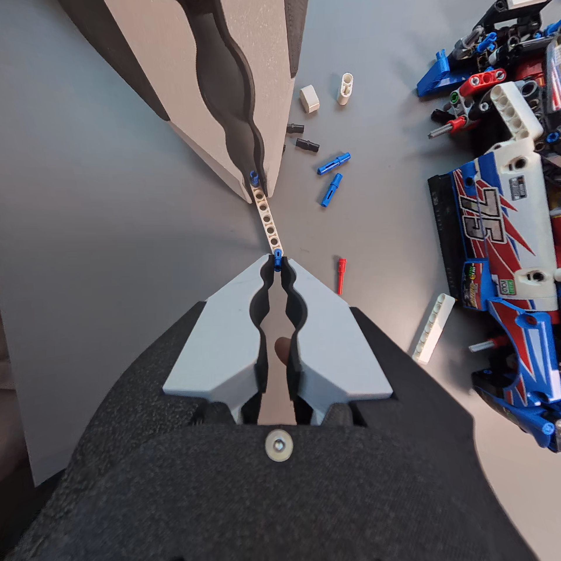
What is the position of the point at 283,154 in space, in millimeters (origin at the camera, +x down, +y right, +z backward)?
(-88, 2, -164)

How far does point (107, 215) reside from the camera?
15.9 cm

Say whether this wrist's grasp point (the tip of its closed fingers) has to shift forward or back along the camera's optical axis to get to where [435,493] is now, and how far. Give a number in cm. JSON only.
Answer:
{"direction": "back", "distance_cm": 10.9}

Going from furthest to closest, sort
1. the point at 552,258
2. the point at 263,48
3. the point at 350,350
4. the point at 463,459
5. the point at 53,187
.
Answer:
the point at 53,187, the point at 552,258, the point at 263,48, the point at 350,350, the point at 463,459

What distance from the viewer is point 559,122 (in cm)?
12.4

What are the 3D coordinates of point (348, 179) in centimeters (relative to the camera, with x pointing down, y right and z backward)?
(-7.2, 4.9, -16.8)

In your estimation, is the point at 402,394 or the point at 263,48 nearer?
the point at 402,394

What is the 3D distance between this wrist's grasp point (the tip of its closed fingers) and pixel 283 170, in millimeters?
64

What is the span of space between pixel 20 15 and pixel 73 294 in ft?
0.577

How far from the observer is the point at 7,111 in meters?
0.150

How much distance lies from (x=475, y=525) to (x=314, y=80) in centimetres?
21.7

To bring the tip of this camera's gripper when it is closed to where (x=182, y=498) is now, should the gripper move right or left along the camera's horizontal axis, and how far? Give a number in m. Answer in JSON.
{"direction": "left", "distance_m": 0.018}

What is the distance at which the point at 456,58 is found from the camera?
0.491ft

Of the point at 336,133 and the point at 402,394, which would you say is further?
the point at 336,133

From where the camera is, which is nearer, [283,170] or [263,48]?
[263,48]

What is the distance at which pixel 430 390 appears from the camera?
0.064m

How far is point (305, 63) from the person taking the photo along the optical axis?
0.526 feet

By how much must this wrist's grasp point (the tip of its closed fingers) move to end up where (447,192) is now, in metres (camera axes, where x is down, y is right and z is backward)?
(-0.048, 0.118, -0.014)

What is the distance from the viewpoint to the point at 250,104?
11.4 centimetres

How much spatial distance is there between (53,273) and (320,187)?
0.191 m

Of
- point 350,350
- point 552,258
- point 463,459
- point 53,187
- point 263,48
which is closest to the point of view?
point 463,459

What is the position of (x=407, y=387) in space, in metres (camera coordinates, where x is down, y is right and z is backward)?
(0.029, 0.035, -0.065)

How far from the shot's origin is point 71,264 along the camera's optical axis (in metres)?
0.159

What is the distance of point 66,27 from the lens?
149 mm

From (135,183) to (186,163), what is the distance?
3.7 cm

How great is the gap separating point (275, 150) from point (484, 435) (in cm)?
26.5

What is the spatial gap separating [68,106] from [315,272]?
7.71 inches
